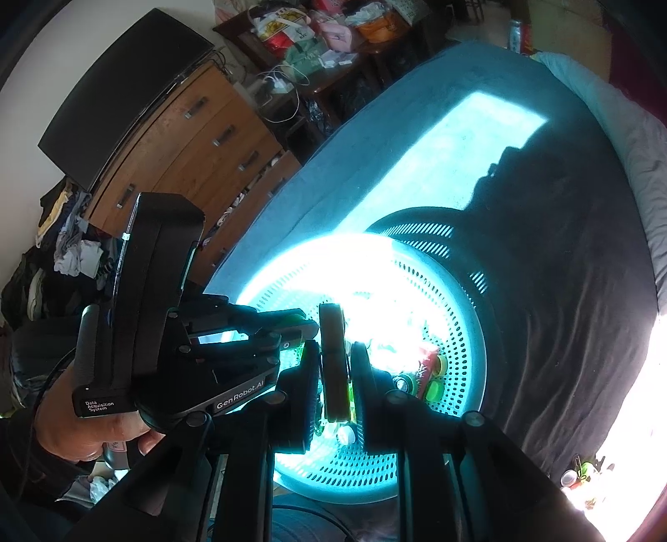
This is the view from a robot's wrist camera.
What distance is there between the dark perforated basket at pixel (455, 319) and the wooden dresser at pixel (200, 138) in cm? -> about 106.7 centimeters
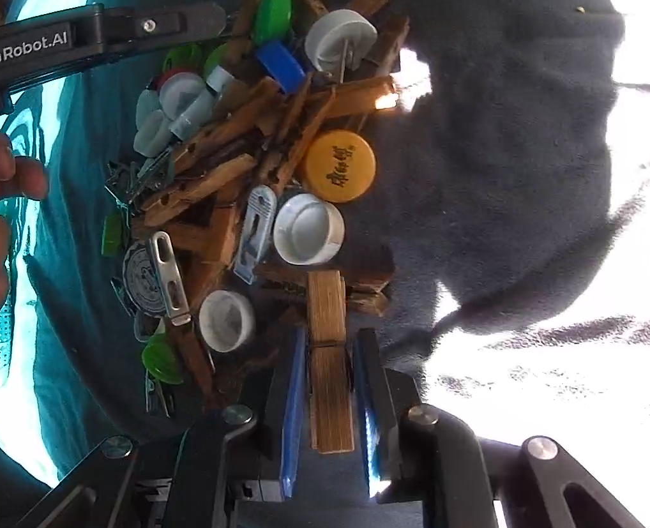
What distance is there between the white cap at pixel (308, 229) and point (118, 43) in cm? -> about 9.9 centimeters
